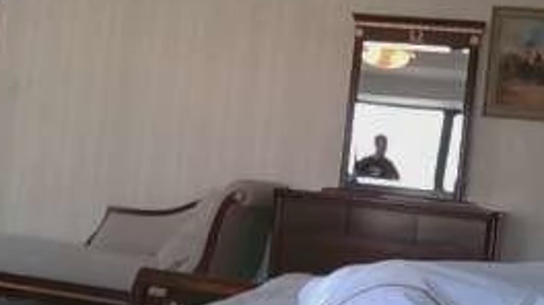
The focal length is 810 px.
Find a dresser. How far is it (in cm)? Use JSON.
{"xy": [334, 227], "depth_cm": 410.6}
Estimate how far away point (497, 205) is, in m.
4.42
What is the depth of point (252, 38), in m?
4.67
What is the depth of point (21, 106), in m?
4.95
